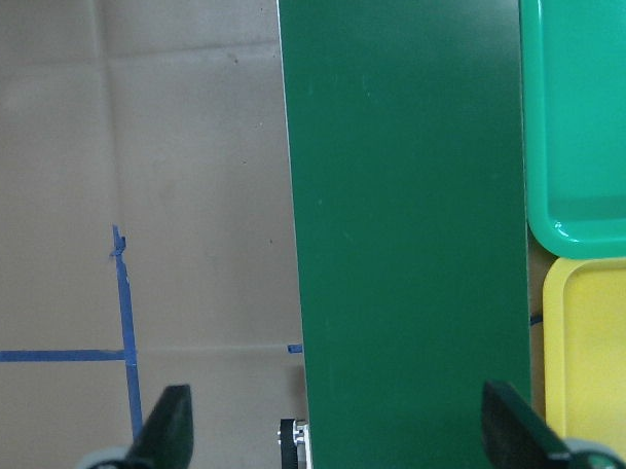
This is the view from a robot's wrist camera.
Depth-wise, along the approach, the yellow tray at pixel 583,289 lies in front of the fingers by 8.2 inches.
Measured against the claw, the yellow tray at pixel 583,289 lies right.
